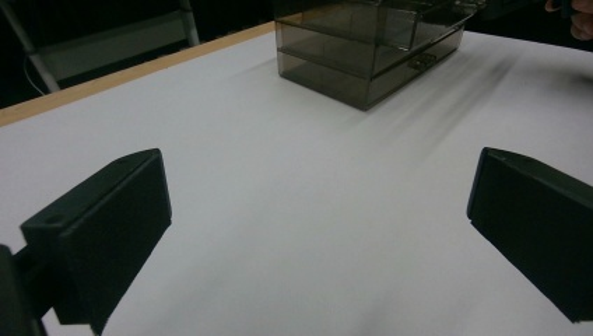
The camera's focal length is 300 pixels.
Checking: how far is the spot at pixel <9, 140> from my camera right now? [millimetres] Tell me briefly.

306 mm from the camera.

what depth is the spot at pixel <53, 107> at
[millimetres] Tell me briefly.

Somewhere near 366 mm.

Is the spot at pixel <169, 27> further back in the scene than the box @ <371, 42>?

yes

How far is the spot at pixel <437, 56> from where the picture was taken? [millimetres] Tell me briefly.

394 mm or so.

